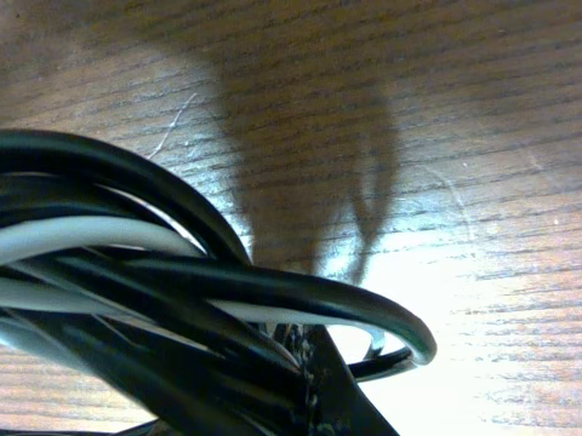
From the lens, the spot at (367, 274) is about 10.3 centimetres away.
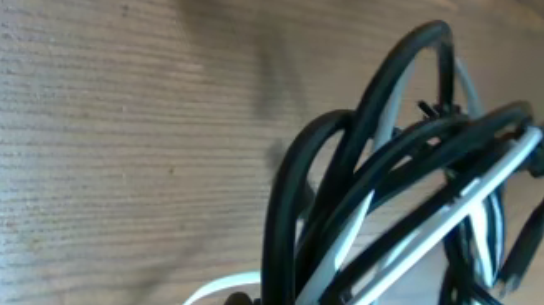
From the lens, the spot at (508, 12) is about 34.2 centimetres away.
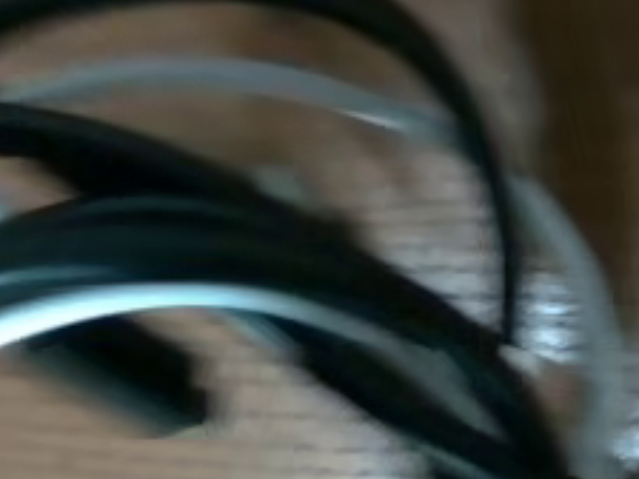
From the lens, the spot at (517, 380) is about 12.3 centimetres away.
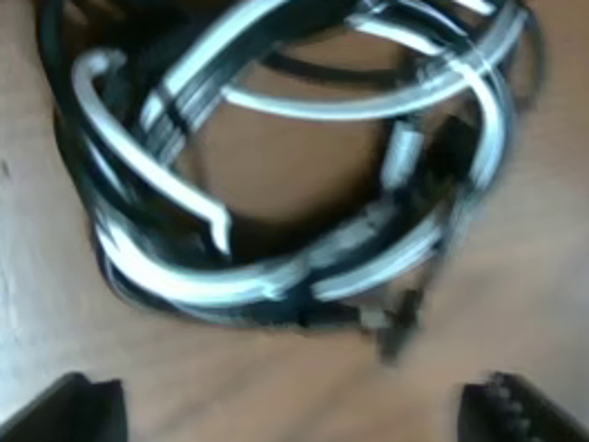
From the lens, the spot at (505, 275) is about 29.7 centimetres away.
